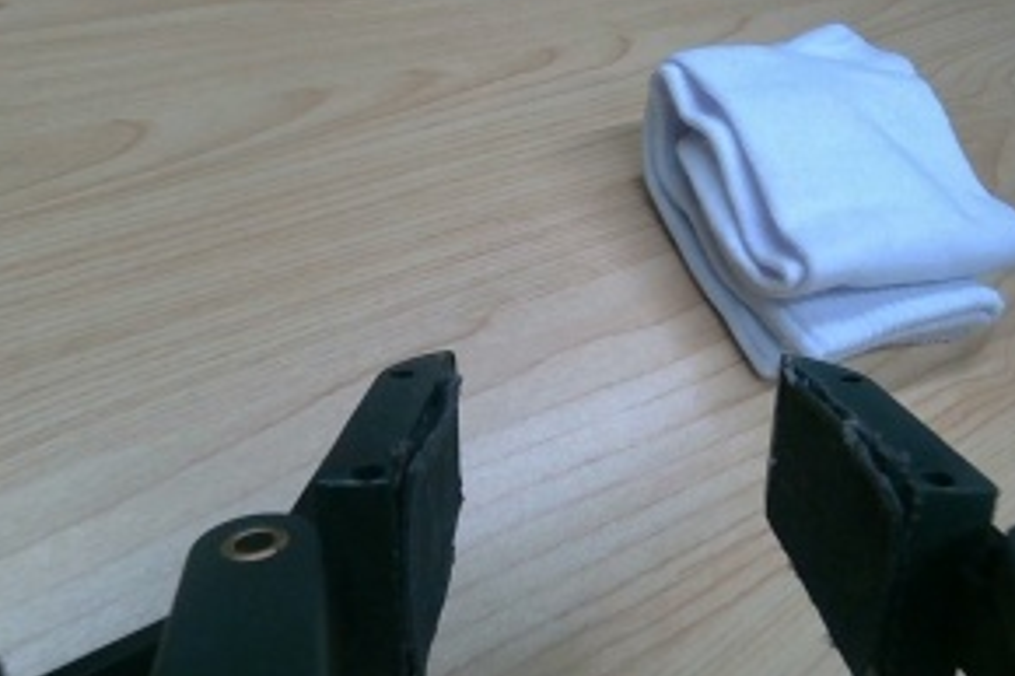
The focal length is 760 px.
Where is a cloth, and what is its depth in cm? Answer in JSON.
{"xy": [838, 225], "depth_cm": 17.9}
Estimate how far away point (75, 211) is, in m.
0.175
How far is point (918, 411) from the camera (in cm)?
19.5
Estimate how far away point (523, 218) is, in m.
0.207
